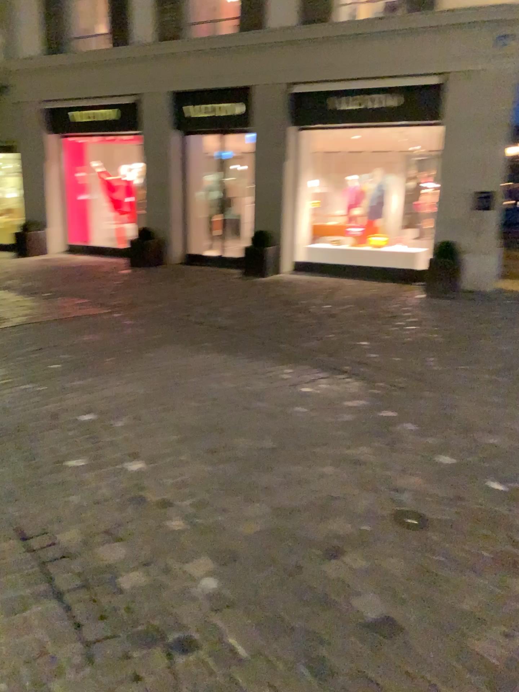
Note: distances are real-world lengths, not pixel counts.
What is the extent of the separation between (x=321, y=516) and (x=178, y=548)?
2.00 ft

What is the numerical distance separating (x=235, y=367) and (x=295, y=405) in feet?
2.99

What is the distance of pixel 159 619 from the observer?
1.81 metres

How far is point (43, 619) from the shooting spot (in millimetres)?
1802

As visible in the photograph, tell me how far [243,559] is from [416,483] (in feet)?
3.28

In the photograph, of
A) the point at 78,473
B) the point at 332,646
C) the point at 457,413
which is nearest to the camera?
the point at 332,646

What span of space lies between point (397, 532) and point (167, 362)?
2673 millimetres

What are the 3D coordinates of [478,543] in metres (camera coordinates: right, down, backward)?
(0.86, 0.80, -2.22)

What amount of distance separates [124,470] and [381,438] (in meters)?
1.41

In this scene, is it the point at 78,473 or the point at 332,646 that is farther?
the point at 78,473

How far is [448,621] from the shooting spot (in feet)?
5.90

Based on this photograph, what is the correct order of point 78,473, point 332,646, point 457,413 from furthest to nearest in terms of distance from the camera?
point 457,413
point 78,473
point 332,646

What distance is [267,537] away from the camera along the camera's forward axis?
87.4 inches

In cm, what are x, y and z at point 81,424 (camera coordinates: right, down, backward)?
(-103, 50, -331)

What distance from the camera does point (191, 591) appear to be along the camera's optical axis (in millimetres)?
1924

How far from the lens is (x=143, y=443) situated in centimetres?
307

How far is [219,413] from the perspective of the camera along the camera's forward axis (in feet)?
11.4

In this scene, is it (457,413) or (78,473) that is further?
(457,413)

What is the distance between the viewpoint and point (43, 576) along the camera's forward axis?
201 centimetres

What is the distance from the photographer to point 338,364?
4609 millimetres

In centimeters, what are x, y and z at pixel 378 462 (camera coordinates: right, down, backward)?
(61, 63, -290)

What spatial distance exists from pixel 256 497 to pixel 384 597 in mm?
768
